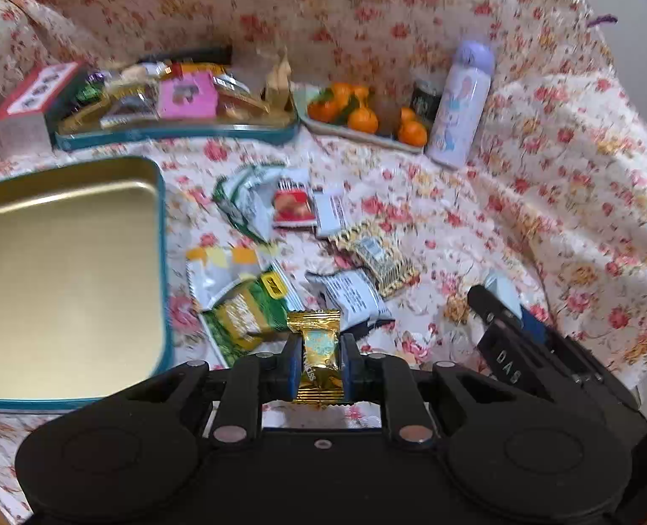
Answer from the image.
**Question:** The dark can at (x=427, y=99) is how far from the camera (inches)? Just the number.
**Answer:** 16.3

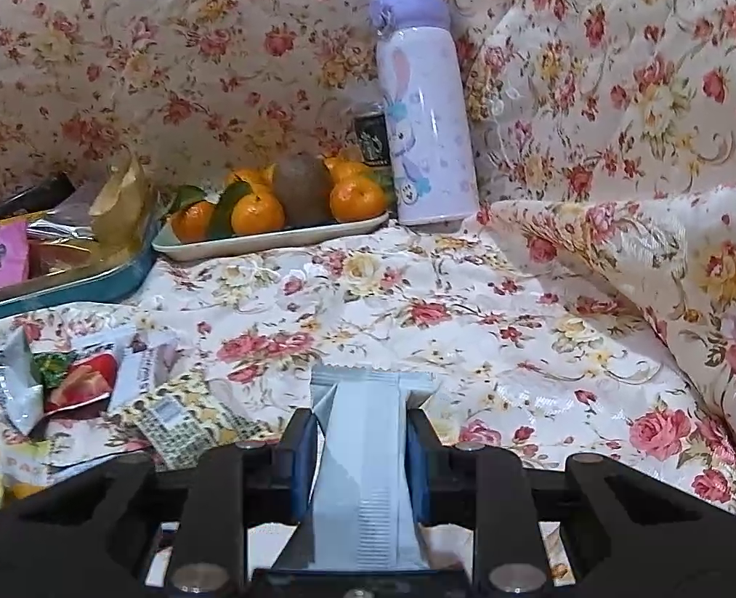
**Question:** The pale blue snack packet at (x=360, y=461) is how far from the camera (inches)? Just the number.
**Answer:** 4.5

